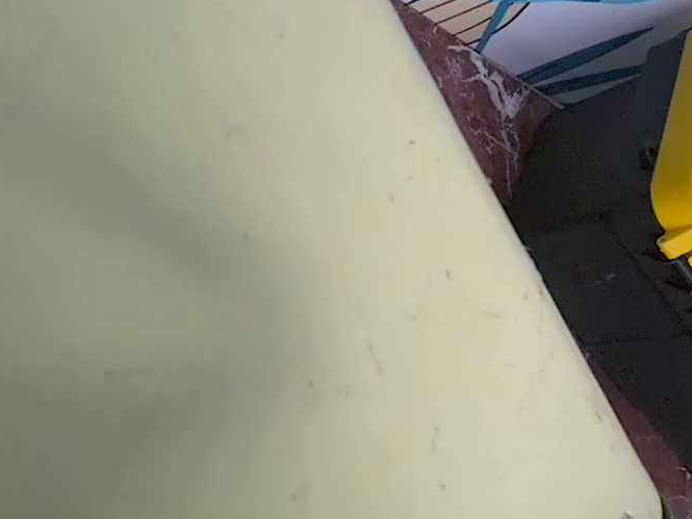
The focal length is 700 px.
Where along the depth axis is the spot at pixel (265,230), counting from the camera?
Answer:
Around 0.125 m.
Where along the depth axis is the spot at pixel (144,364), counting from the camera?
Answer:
Around 0.107 m.
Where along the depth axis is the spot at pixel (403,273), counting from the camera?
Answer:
Around 0.147 m.
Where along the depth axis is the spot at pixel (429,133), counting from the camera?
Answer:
Around 0.159 m.
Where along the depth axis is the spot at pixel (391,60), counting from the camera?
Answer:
Around 0.153 m.
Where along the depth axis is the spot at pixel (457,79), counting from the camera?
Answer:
Around 0.545 m.
